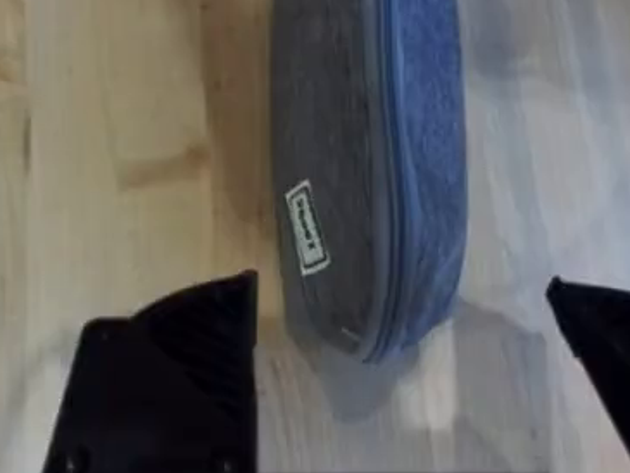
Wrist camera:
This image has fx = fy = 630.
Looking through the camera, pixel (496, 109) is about 0.33m away.
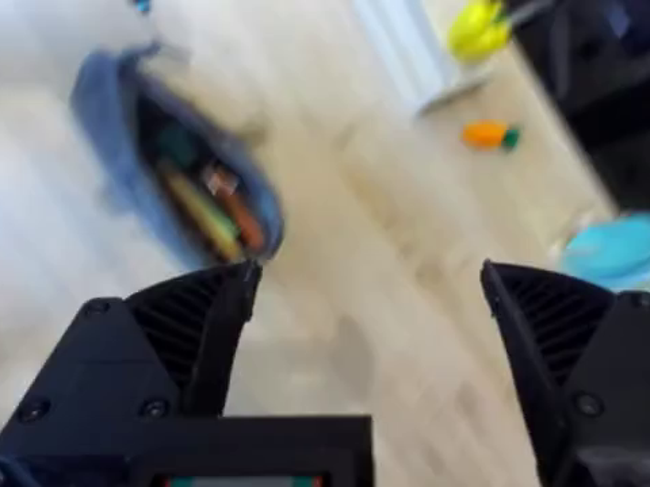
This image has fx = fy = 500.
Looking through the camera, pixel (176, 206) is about 0.46m away.
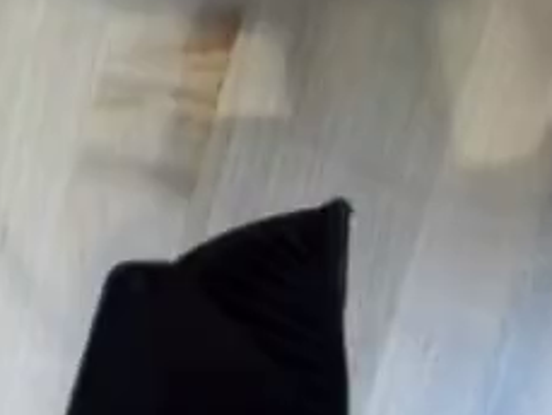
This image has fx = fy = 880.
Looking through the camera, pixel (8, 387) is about 0.37m away.
